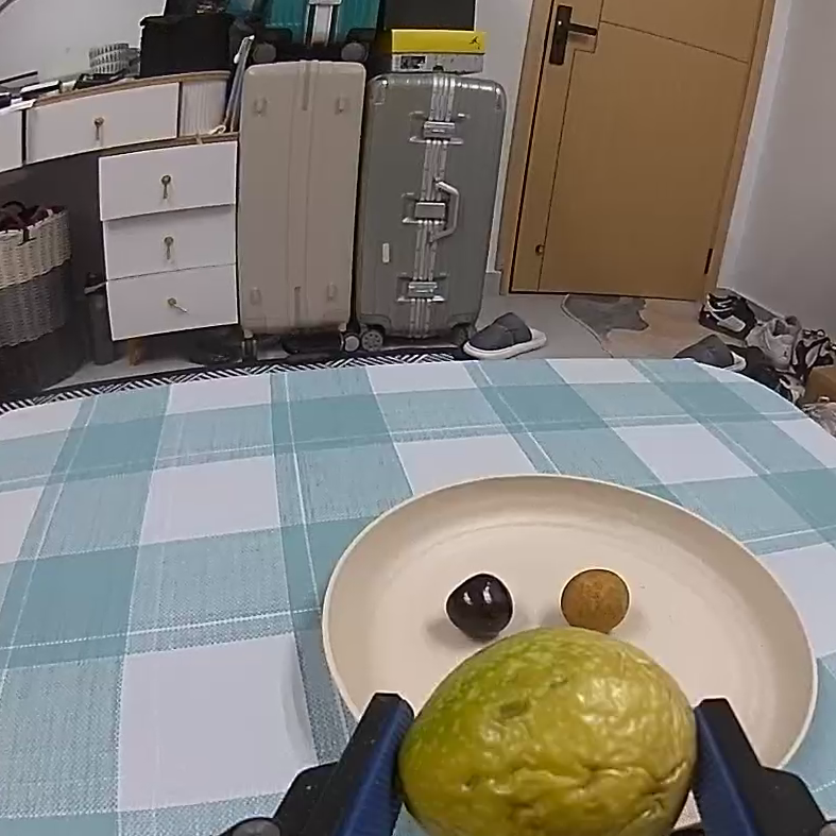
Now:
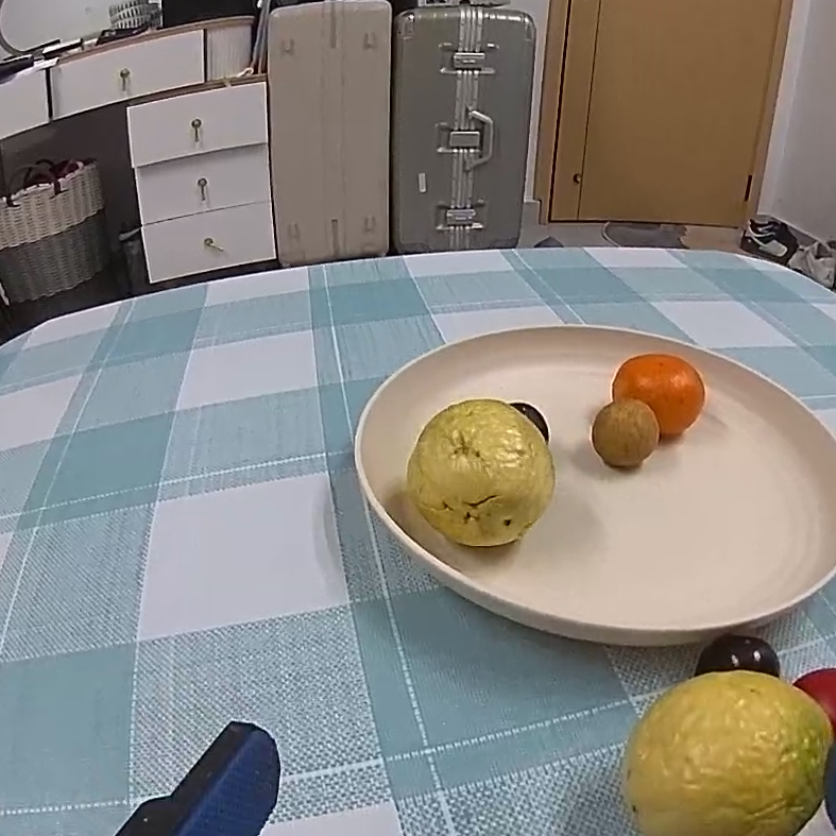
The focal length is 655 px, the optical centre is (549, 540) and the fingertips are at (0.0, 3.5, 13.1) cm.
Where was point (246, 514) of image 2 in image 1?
[215, 677]
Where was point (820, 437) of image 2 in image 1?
[775, 596]
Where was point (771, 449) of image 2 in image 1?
[728, 608]
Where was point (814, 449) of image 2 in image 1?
[769, 611]
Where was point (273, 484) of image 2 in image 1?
[240, 645]
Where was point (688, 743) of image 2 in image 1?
out of view
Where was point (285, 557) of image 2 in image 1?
[255, 729]
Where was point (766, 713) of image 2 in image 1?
out of view
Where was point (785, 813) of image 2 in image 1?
out of view
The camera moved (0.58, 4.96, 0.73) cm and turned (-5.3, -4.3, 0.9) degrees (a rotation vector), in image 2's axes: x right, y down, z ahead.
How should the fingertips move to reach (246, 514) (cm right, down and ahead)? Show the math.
In image 1: (215, 677)
Lens distortion: too large to triangulate
Depth ≈ 26.5 cm
Right of the camera ≈ -13.3 cm
Down from the camera ≈ -1.1 cm
From the fingertips = (right, down, depth) - fingertips = (-13.3, -1.1, 26.5) - (0.0, 3.5, 13.1) = (-13.3, -4.6, 13.4) cm
Between the fingers? no
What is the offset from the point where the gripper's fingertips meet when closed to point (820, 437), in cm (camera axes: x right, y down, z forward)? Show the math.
In image 1: (775, 596)
Lens distortion: too large to triangulate
Depth ≈ 29.5 cm
Right of the camera ≈ 13.1 cm
Down from the camera ≈ -5.0 cm
From the fingertips = (right, down, depth) - fingertips = (13.1, -5.0, 29.5) - (0.0, 3.5, 13.1) = (13.1, -8.5, 16.4) cm
Between the fingers? no
